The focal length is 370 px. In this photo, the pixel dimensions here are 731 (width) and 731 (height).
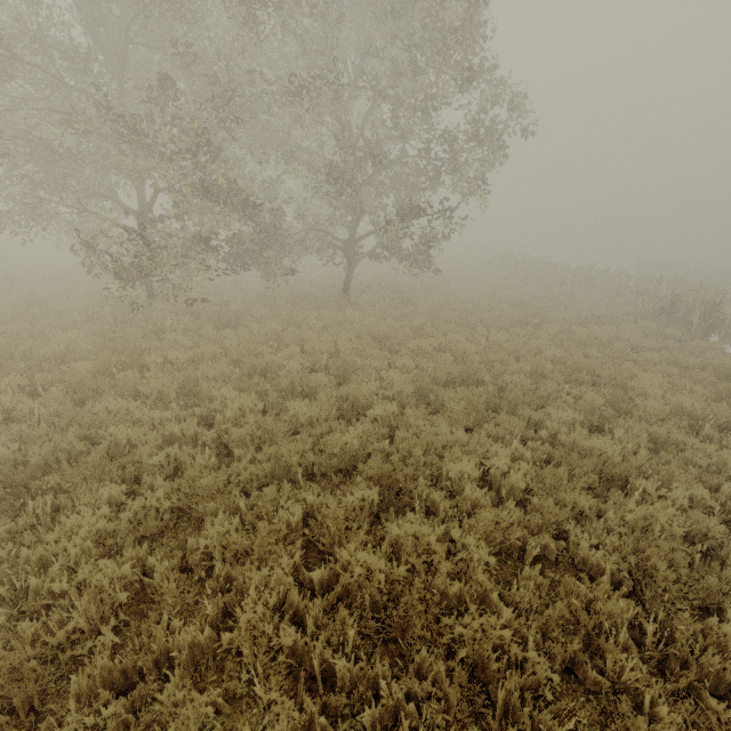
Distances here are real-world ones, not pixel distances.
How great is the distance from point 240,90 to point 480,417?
9410 mm

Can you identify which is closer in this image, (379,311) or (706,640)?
(706,640)

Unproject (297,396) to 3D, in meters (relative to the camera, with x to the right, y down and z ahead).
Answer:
(-1.36, 0.63, 7.31)

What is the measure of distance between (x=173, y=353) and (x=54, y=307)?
6341 millimetres

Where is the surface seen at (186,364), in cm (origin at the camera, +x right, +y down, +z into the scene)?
(-405, -1, 827)

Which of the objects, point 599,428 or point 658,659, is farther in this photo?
point 599,428

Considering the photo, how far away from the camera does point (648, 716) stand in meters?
2.81

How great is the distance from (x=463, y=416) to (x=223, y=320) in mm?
7964

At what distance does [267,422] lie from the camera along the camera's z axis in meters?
5.88

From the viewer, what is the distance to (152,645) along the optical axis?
2863 millimetres

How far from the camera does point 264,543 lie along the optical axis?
3.66 metres

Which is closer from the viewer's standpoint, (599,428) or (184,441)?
(184,441)

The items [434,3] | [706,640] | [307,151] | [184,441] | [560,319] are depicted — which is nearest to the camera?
[706,640]

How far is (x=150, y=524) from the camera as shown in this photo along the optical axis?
4.25m

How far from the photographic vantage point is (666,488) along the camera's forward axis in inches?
213

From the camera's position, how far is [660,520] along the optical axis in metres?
4.29

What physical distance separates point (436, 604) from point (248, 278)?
764 inches

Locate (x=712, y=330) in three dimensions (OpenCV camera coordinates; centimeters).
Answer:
(1367, -137, 1441)

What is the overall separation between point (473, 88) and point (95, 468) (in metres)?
14.7

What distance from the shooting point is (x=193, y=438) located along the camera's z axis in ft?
19.2

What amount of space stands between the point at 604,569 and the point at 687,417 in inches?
206

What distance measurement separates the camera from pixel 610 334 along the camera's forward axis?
13.1 metres

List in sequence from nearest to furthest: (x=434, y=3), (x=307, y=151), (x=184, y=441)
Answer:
(x=184, y=441) → (x=434, y=3) → (x=307, y=151)
